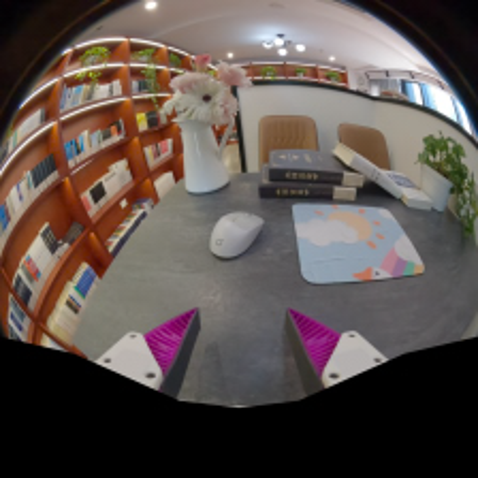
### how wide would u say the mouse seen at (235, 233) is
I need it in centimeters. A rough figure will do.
6 centimeters

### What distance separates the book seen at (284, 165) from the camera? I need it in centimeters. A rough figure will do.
40 centimeters

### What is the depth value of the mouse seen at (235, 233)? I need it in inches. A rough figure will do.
11 inches

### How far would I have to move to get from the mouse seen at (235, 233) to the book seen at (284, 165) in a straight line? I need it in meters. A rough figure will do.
0.23 meters

